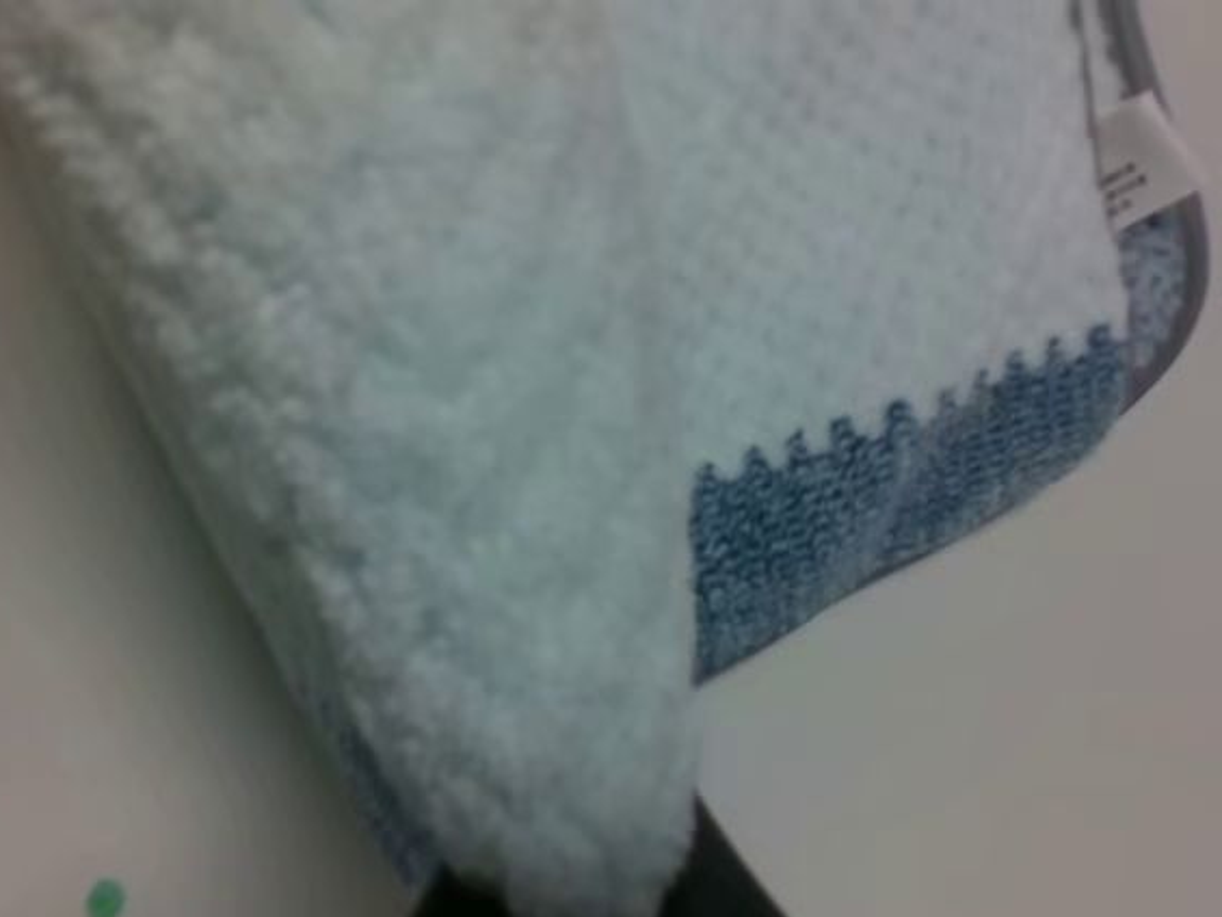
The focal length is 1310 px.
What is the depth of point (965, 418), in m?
0.241
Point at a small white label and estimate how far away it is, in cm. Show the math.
Location: (1151, 171)
Edges: (1114, 112), (1162, 208)
Size in the image = √((1162 - 1114)² + (208 - 112)²) = 107 px
Physical size ≈ 2.2 cm
Distance from the camera = focal length × physical size / size in the image = 1310 × 2.2 / 107 = 26.9 cm
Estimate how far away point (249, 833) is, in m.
0.246
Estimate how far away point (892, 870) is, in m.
0.286
